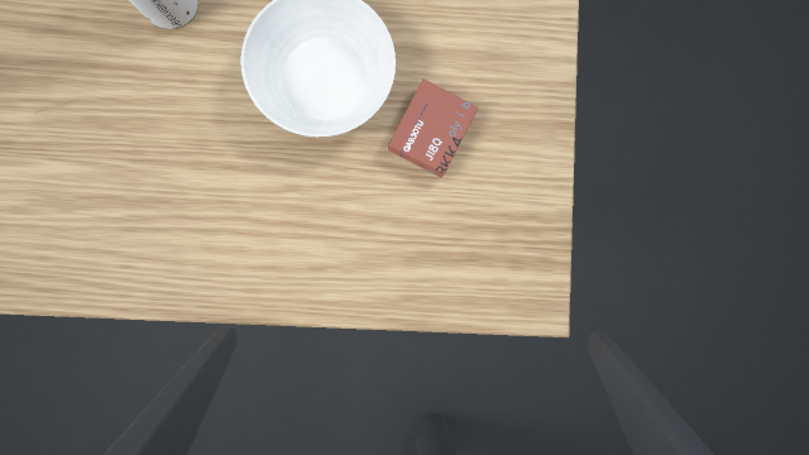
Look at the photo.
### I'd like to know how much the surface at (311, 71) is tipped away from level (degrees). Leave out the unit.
0

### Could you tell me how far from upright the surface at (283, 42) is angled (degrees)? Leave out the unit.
37

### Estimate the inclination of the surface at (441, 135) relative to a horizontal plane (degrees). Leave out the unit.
0

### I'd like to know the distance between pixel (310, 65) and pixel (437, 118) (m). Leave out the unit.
0.137

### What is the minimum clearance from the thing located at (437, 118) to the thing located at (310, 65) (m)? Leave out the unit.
0.026

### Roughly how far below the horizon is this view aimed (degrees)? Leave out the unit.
86

